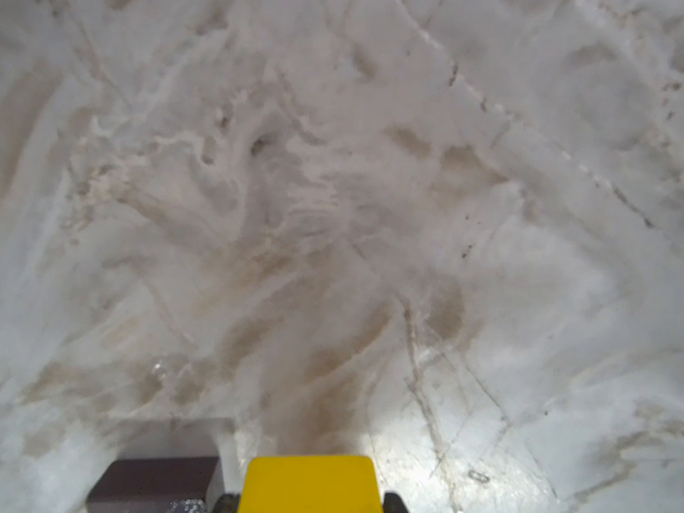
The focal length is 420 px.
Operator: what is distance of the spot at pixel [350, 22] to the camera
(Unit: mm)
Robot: Roughly 92 millimetres from the viewpoint.
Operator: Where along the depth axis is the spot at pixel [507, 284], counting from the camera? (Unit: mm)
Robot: Around 104 millimetres.
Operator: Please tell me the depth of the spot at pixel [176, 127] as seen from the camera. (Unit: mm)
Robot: 95 millimetres from the camera.
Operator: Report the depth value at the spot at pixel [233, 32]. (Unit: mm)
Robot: Somewhere near 92 millimetres.
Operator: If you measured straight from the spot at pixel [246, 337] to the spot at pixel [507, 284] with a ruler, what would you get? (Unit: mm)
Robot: About 65 millimetres, straight-line.
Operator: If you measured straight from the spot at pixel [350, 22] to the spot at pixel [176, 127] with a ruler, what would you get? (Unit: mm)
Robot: Roughly 44 millimetres.
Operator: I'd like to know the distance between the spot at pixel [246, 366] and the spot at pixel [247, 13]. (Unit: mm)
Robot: Close to 76 millimetres.
